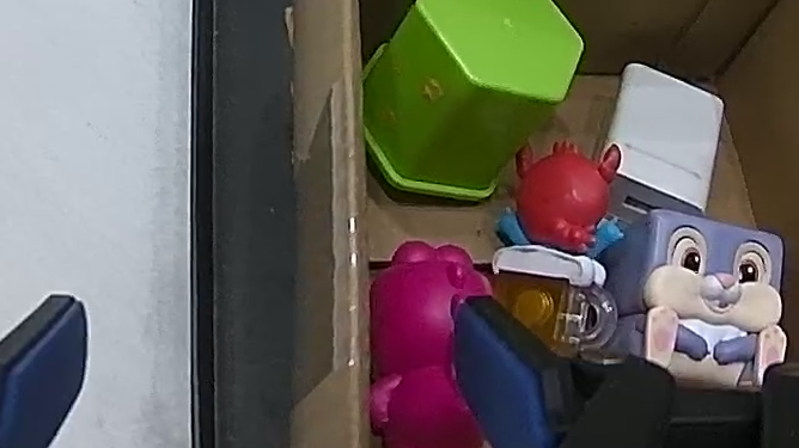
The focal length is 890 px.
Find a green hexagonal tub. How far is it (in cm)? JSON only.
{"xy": [463, 69], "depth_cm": 22.4}
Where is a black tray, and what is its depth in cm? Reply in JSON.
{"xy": [246, 141], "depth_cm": 28.9}
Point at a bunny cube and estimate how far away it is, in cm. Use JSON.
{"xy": [719, 280], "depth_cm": 21.3}
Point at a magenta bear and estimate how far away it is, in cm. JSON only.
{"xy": [421, 357], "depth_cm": 21.4}
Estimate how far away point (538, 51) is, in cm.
23.5
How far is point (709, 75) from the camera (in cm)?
29.5
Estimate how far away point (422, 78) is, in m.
0.237
